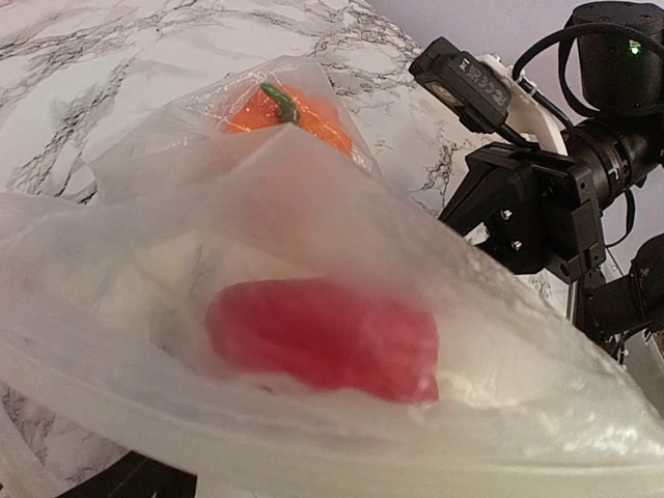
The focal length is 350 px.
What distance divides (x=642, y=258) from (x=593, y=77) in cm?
23.9

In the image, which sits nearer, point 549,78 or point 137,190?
point 137,190

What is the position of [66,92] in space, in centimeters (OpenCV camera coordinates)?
(-16.8, -10.1, 15.5)

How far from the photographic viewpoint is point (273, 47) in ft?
0.852

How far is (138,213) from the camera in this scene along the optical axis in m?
0.148

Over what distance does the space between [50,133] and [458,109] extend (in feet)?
0.757

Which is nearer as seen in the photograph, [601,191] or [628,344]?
[601,191]

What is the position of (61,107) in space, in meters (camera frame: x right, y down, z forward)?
(-0.166, -0.089, 0.151)

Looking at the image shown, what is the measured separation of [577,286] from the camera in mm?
352

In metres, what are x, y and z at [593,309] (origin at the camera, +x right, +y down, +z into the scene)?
(0.292, 0.061, 0.325)

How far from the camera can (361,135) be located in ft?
0.858

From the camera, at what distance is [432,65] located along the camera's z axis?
151mm

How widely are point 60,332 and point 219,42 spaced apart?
0.237 m

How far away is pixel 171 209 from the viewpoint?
15.5cm

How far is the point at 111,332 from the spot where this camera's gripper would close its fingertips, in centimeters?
10.2

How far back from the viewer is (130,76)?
0.182 metres

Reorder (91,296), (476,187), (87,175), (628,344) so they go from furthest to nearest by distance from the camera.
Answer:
1. (628,344)
2. (476,187)
3. (87,175)
4. (91,296)

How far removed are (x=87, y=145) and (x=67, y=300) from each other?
0.294 feet

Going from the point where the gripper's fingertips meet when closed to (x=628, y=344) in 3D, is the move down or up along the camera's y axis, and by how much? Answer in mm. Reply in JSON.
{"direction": "down", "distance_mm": 76}

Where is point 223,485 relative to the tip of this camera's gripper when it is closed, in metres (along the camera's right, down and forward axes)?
(-0.050, 0.045, 0.030)

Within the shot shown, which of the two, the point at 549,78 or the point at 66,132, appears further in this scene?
the point at 549,78

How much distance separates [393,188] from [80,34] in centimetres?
26.9

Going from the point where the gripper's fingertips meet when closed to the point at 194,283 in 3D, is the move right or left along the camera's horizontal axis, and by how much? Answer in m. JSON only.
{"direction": "left", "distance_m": 0.064}

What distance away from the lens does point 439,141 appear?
0.317 metres

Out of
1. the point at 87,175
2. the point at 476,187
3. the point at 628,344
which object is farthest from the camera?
the point at 628,344

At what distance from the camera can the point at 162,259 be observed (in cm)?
14.4

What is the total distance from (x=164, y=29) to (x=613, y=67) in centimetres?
30.9
